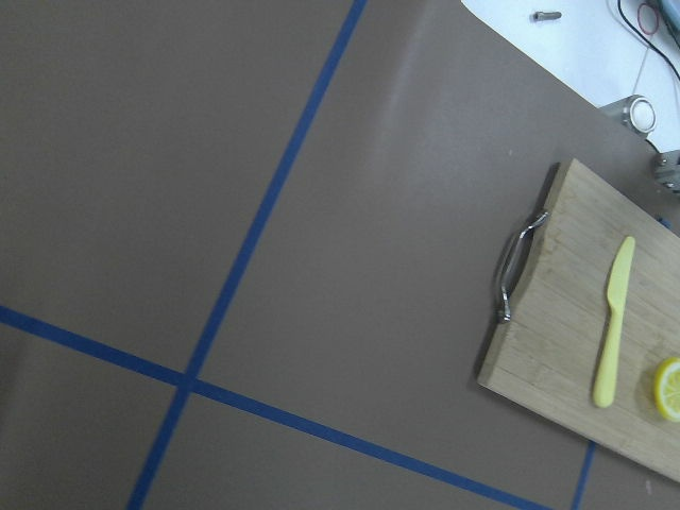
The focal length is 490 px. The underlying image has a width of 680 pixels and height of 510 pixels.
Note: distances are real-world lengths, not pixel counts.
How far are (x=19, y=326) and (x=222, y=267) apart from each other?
0.138 metres

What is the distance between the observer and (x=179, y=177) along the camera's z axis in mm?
365

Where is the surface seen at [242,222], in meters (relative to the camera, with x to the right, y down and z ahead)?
(-0.075, -0.027, 0.381)

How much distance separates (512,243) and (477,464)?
0.207 metres

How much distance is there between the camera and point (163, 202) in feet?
1.184

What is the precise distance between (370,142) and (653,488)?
481mm

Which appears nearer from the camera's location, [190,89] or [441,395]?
[190,89]

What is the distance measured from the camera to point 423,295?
436 mm

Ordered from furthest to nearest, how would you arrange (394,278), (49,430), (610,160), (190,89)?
(610,160) > (394,278) > (190,89) > (49,430)

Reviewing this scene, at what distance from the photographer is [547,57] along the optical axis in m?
0.561

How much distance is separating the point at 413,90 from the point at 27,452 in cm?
40.5

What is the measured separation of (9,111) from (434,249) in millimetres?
337

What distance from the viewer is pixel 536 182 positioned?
483mm

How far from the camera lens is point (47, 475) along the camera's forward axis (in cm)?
33.1

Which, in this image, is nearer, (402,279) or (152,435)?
(152,435)

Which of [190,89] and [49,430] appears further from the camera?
[190,89]

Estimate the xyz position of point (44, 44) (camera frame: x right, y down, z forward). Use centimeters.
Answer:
(-20.2, -14.6, 33.5)

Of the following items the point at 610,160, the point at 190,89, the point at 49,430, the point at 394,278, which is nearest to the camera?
the point at 49,430

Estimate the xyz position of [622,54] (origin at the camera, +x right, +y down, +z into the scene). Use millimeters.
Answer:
(367, -265, 642)

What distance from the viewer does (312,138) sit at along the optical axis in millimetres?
403

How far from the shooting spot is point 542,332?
465mm

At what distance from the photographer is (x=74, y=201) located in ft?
1.117

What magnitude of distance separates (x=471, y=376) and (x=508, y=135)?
230 mm
